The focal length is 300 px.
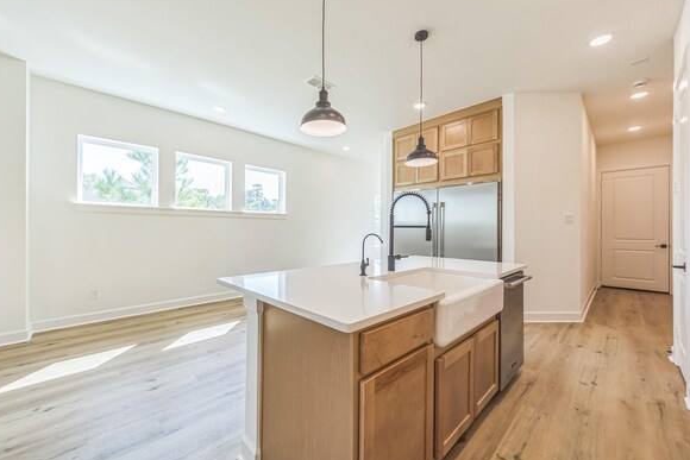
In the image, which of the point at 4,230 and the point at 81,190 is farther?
the point at 81,190

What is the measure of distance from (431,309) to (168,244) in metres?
3.92

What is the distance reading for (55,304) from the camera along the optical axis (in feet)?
10.6

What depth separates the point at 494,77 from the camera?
3.31 meters

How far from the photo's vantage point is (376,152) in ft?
21.1

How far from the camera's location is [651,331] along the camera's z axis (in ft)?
11.6

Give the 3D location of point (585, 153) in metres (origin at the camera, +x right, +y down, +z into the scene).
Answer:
(3.18, -1.01, 4.13)

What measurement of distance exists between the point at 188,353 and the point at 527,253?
3.91 meters

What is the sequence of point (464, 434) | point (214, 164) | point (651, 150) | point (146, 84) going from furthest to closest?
point (651, 150), point (214, 164), point (146, 84), point (464, 434)

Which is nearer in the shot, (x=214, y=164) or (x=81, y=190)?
(x=81, y=190)

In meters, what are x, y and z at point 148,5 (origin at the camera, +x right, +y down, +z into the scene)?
(-1.45, -1.65, 2.11)

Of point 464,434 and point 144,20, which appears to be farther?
point 144,20

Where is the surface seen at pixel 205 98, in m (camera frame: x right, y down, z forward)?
(-1.76, -1.65, 3.66)

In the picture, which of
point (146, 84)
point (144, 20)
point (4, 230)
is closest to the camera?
point (144, 20)

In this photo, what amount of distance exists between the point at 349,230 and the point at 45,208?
16.3 ft

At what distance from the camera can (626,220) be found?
229 inches

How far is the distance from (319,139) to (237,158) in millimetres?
1522

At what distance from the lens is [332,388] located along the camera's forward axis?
1.06 m

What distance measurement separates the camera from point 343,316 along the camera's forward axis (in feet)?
3.30

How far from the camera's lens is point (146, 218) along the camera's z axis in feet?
12.7

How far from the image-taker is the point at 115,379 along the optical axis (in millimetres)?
2234

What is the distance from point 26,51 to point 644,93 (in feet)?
21.8

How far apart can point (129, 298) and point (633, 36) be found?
5.88m
